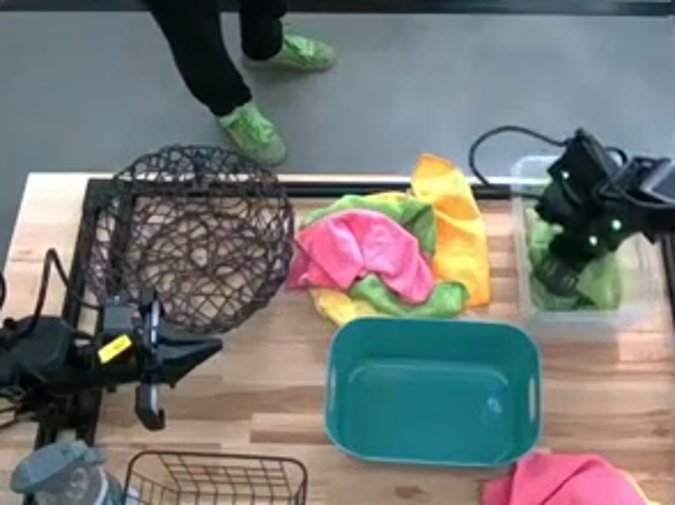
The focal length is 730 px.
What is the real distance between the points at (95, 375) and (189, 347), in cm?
11.2
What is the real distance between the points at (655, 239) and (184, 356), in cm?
56.9
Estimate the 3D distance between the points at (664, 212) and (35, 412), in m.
0.779
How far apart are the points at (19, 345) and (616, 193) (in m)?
0.679
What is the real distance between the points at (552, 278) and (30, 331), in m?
0.616
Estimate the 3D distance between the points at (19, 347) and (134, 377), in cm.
13.2
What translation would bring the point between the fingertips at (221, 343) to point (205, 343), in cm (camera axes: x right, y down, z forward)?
-1.7, 0.0, -0.9
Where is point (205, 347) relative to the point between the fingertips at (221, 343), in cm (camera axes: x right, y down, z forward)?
-1.7, 0.5, -1.3
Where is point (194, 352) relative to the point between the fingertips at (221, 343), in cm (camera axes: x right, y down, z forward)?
-2.9, 1.0, -1.8
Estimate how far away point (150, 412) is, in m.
0.811
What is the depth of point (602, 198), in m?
0.831
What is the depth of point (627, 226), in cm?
85.2
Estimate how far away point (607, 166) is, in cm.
84.1
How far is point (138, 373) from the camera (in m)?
0.862
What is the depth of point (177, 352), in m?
0.869
